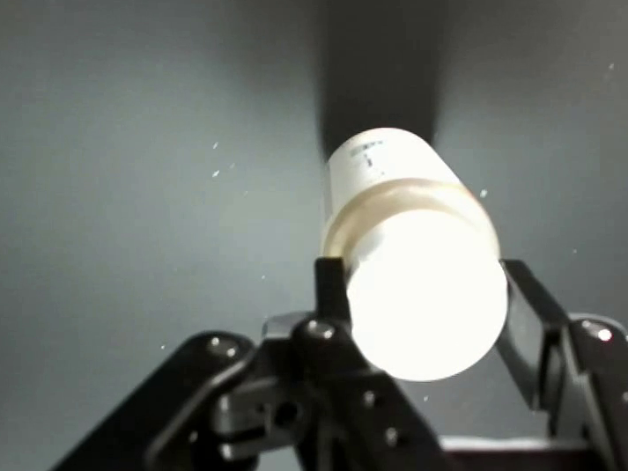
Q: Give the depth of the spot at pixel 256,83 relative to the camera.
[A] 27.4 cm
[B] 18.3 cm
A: [A]
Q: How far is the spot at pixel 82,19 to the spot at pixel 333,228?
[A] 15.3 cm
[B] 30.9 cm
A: [A]
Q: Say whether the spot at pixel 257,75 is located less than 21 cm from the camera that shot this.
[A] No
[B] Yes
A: [A]
